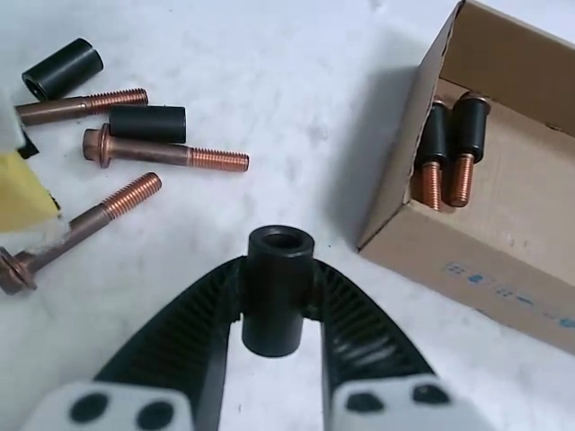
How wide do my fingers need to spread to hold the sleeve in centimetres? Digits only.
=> 2.5
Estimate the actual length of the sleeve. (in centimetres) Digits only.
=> 4.1
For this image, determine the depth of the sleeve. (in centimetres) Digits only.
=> 11.8
